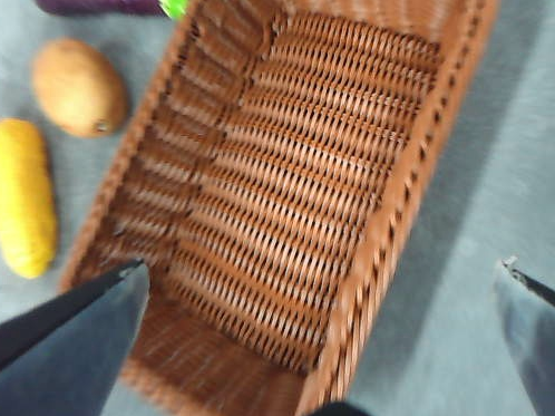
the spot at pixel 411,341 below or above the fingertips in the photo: below
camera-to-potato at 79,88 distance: 367 millimeters
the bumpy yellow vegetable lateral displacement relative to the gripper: 245 millimeters left
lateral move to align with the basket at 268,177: 43 millimeters left
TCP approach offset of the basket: 202 millimeters
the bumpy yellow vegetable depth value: 391 millimeters
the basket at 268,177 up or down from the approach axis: down
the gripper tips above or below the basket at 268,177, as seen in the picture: below
